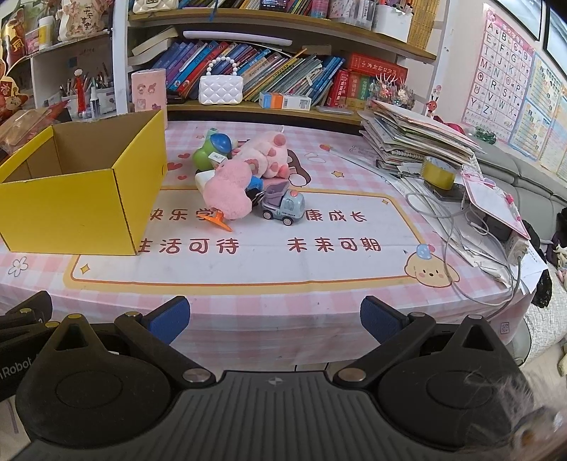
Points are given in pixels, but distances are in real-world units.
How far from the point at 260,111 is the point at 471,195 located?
58.1 cm

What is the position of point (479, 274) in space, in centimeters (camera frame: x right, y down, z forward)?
(34.2, 6.4, 33.7)

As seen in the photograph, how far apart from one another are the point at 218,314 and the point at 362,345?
17.9 centimetres

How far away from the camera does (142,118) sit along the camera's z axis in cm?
39.9

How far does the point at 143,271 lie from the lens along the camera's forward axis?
27.8 centimetres

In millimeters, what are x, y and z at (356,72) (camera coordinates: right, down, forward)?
(275, -535, 721)

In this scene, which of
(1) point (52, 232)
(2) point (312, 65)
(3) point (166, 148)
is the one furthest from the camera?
(2) point (312, 65)

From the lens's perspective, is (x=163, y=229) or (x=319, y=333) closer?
(x=319, y=333)

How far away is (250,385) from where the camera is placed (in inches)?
2.10

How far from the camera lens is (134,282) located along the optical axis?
0.869 feet

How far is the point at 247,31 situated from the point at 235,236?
673 millimetres

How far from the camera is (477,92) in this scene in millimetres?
864

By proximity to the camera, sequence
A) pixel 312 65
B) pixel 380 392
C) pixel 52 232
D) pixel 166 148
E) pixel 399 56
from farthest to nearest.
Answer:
pixel 399 56 > pixel 312 65 > pixel 166 148 > pixel 52 232 > pixel 380 392

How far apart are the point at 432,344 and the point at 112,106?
102.6 cm

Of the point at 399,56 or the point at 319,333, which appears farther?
the point at 399,56

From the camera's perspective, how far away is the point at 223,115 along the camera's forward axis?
71.8cm

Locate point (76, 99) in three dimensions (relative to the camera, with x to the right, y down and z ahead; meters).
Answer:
(-0.701, -0.485, 0.655)

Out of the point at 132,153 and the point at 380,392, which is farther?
the point at 132,153

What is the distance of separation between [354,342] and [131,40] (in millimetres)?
900

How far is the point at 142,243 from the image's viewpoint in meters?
0.31

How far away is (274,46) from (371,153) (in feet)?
1.40

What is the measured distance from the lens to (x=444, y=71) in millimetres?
581

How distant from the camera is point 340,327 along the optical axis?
0.27m
